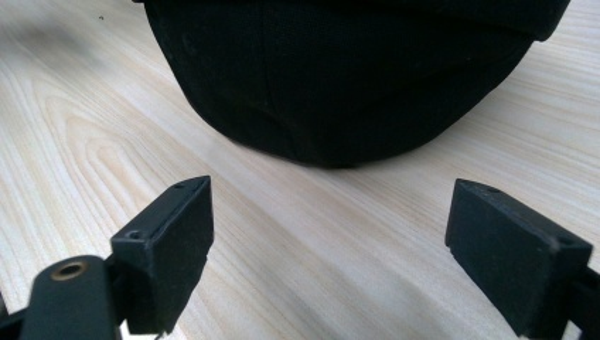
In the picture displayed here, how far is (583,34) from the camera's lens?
0.20 m

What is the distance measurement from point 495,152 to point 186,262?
0.15 meters

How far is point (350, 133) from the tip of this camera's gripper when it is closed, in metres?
0.03

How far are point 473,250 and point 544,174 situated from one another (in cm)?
9.3

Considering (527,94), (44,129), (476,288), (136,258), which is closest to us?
(136,258)

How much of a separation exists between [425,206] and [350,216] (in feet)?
0.11

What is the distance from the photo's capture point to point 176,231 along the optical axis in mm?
71

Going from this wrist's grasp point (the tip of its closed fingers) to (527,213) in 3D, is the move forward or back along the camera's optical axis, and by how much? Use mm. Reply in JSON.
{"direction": "back", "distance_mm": 42}

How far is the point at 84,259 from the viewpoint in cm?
6.0

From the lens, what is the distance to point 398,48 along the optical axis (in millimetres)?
101

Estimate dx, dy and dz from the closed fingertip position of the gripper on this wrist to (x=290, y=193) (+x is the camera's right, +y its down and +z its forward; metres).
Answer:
(-0.013, 0.005, 0.042)

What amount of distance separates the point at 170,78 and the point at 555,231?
24.3cm

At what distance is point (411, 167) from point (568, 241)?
0.10 meters

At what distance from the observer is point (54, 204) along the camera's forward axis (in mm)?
170

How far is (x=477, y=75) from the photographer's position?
12.0 centimetres

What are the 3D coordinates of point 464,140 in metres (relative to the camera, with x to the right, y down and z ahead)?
(0.087, -0.015, 0.162)

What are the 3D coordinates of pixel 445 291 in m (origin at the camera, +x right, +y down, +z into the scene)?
(0.056, 0.046, 0.117)

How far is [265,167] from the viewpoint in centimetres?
16.7

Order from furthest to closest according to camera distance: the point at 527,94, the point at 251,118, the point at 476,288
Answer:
the point at 527,94, the point at 251,118, the point at 476,288

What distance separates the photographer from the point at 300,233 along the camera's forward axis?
0.14 m

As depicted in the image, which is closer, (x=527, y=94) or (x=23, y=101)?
(x=527, y=94)

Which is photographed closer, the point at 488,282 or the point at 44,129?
the point at 488,282

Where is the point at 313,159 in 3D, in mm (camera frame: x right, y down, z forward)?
(7, -5, 155)

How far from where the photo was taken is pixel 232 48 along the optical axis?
0.11 metres

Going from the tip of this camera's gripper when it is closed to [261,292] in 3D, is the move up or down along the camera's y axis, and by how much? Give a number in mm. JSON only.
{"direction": "down", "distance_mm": 44}

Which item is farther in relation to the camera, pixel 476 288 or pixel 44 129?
pixel 44 129

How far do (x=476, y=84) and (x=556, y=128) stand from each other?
0.07m
